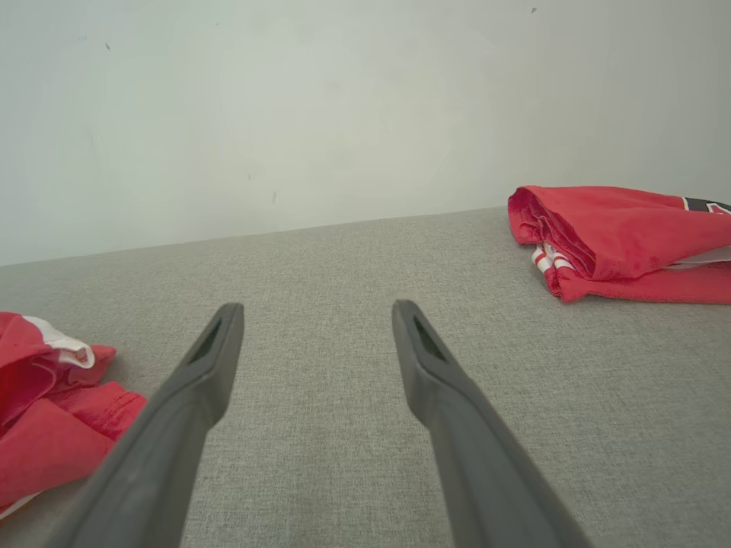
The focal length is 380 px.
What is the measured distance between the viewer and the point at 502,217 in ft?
1.43

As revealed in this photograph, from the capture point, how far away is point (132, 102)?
0.54 meters

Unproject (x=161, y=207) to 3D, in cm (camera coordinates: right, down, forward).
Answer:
(-34.4, -11.3, 60.9)

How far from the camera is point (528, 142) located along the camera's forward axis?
58.3cm

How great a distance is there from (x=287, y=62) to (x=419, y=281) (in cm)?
39.7

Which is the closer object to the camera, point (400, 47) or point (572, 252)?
point (572, 252)

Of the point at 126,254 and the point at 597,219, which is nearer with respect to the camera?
the point at 597,219

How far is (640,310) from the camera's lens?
26.7 centimetres

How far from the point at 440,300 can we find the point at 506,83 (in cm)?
40.5

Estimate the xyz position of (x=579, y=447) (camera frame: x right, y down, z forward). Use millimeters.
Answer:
(104, 85, 184)

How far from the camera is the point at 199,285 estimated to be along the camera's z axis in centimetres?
33.8

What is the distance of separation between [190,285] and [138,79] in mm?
384

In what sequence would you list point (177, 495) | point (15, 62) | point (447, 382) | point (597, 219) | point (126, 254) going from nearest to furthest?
point (177, 495) < point (447, 382) < point (597, 219) < point (126, 254) < point (15, 62)

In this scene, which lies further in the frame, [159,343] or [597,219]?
[597,219]

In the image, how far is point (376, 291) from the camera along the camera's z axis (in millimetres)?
303

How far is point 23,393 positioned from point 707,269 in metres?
0.45

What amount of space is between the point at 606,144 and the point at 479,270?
412 mm

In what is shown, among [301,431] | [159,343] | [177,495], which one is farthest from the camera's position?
[159,343]

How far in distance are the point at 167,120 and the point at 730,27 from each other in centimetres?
78.1

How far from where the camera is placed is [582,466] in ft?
0.57

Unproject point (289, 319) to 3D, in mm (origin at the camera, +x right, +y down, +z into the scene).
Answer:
(-58, 34, 279)

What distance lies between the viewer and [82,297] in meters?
0.34

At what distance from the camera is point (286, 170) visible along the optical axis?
590 mm
